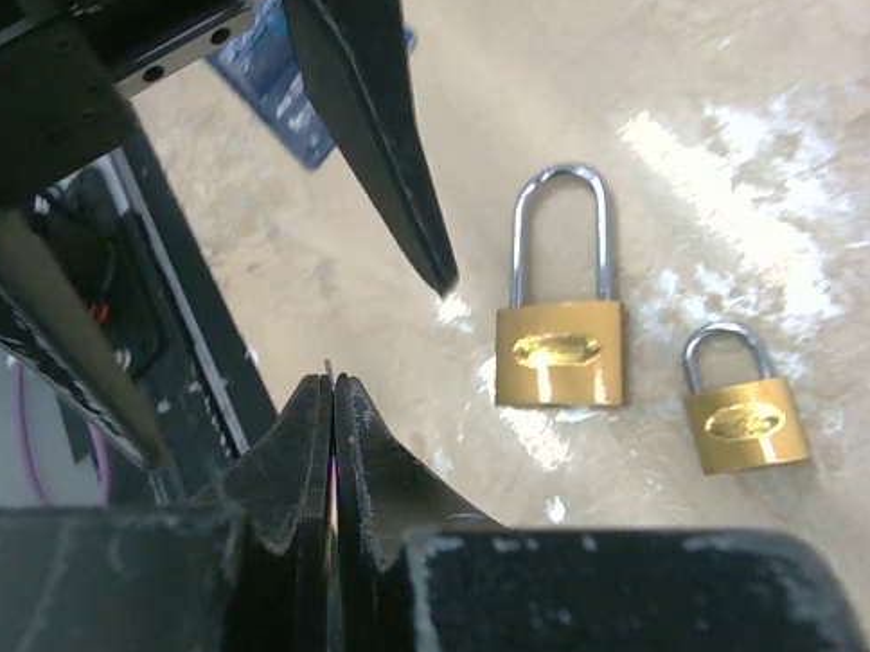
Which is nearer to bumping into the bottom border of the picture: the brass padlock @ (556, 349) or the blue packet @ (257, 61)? the brass padlock
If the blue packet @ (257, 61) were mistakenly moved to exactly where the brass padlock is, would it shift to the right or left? right
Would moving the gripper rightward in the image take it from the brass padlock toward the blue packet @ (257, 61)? no
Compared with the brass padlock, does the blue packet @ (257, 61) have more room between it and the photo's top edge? no
